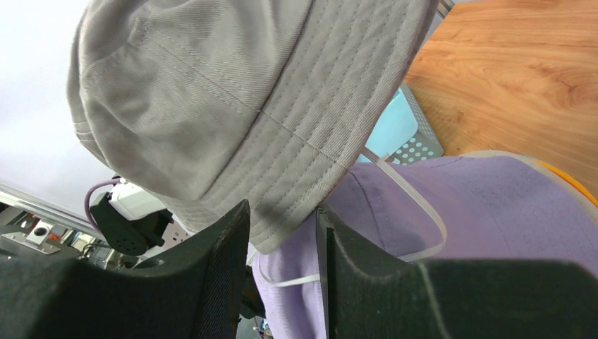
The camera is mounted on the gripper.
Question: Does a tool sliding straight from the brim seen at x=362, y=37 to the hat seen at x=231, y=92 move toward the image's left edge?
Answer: yes

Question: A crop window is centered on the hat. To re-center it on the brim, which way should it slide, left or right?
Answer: right

